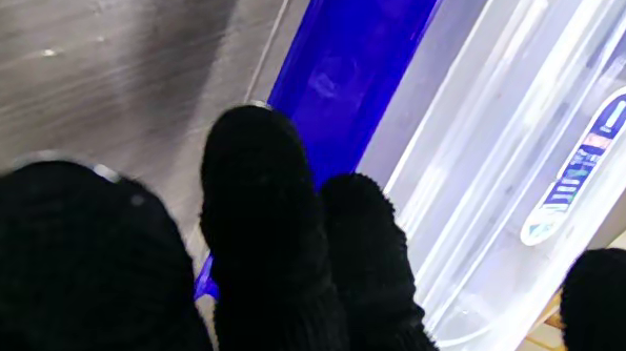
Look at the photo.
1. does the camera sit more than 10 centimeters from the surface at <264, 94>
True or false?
true
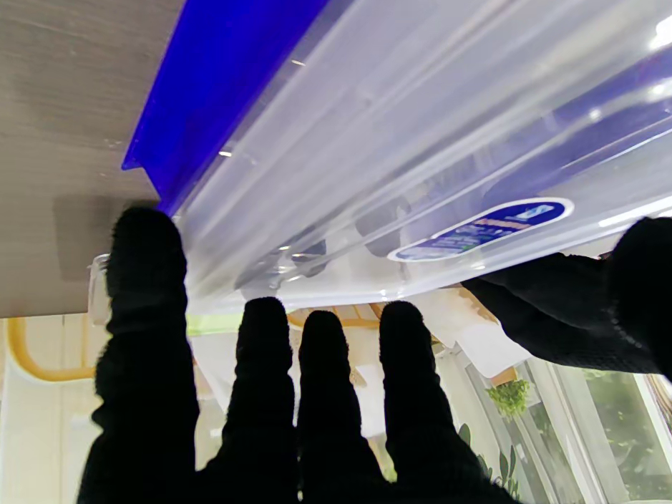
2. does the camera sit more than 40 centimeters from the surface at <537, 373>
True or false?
true
